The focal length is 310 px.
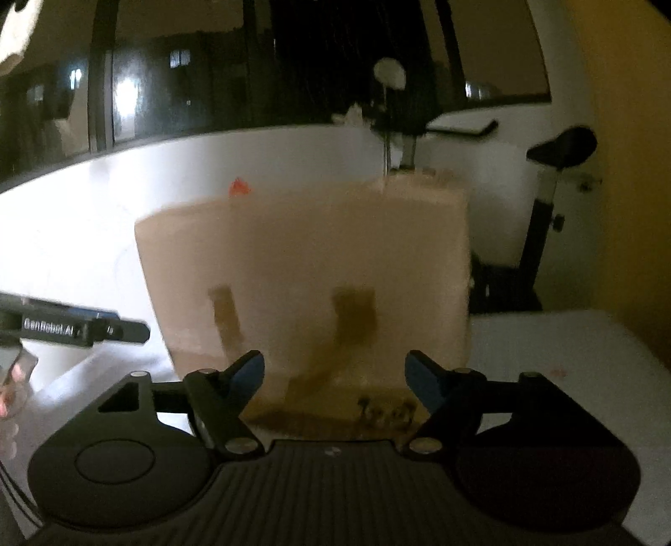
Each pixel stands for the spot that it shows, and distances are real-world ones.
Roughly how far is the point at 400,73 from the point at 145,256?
1635 millimetres

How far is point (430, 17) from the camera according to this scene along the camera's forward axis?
3.799ft

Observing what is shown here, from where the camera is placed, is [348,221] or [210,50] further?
[210,50]

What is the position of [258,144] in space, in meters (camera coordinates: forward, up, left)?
(1.219, 0.567, 0.308)

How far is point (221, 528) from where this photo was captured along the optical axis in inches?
1.33

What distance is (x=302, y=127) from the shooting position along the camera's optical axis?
1.309 metres

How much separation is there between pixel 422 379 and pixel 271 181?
129.9 cm

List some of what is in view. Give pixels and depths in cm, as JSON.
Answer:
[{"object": "exercise bike", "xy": [537, 238], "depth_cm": 80.4}]

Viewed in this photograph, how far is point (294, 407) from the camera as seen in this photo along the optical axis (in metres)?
0.262

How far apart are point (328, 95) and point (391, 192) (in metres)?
1.569

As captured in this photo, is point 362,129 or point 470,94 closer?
point 470,94

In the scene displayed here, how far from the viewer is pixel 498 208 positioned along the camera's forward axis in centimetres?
112.0

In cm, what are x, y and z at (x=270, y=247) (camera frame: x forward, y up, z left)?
(21.6, 2.2, 4.3)

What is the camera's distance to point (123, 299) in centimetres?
103.9

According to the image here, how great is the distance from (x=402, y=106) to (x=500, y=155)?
0.699 m

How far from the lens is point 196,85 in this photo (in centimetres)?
113.6

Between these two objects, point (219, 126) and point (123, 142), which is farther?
point (219, 126)

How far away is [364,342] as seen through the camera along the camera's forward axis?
0.215 metres
